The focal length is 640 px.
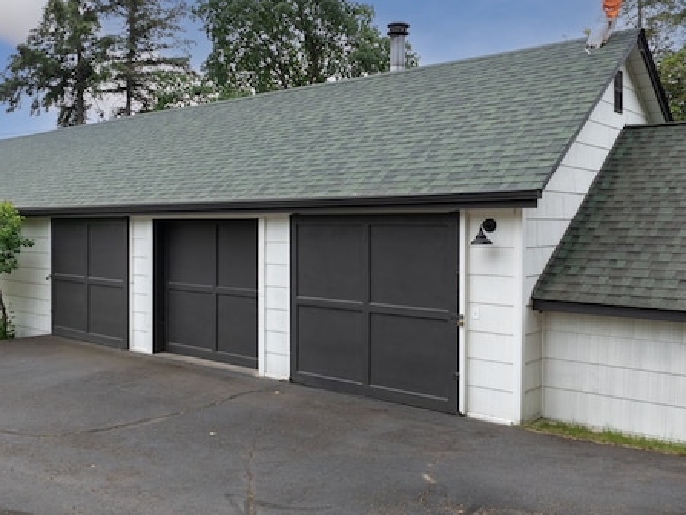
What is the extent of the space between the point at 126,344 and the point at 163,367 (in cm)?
151

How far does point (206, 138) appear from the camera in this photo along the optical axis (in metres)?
11.6

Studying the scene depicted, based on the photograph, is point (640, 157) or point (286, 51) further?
point (286, 51)

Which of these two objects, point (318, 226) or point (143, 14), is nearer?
point (318, 226)

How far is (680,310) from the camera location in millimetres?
6007

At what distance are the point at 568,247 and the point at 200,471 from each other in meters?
4.46

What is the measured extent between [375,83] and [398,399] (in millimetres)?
5611

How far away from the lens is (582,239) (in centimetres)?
713

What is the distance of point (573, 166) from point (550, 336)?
1.93m

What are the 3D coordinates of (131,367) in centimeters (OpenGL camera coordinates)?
(-312, -161, -927)

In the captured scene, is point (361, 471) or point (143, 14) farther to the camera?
point (143, 14)

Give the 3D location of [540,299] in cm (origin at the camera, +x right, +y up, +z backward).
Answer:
(200, -42, -664)

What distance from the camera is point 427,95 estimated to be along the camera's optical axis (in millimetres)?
9304

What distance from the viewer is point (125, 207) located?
9.95 m

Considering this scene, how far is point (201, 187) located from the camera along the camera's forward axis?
9473 millimetres

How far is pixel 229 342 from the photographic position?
9358 mm

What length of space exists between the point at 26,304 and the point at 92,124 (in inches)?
234

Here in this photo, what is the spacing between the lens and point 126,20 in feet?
108

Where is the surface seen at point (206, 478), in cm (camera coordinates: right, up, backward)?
(-111, -179, -521)

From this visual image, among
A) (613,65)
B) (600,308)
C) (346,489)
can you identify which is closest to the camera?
(346,489)

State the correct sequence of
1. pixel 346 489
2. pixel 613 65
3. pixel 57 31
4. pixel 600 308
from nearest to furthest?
pixel 346 489 → pixel 600 308 → pixel 613 65 → pixel 57 31

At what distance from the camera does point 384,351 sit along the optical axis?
754 cm

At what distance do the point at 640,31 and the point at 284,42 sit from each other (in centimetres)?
2744
